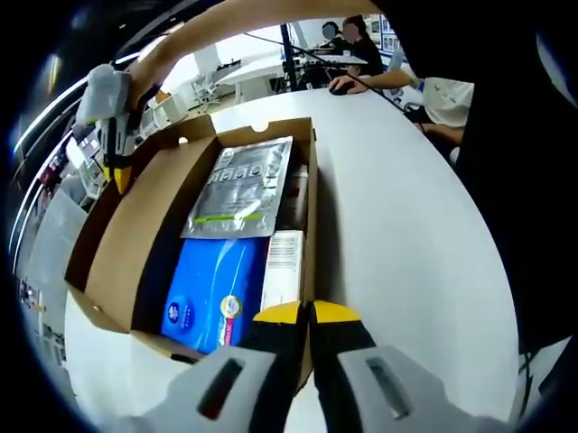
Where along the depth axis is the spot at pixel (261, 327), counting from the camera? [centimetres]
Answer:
8.2cm
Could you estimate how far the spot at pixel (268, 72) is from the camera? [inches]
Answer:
58.9in
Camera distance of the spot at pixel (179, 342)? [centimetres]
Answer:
11.9cm
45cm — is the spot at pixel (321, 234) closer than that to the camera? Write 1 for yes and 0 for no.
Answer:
1
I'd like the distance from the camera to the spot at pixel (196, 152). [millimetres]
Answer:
238mm
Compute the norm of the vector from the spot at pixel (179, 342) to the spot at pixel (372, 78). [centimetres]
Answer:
88.2cm
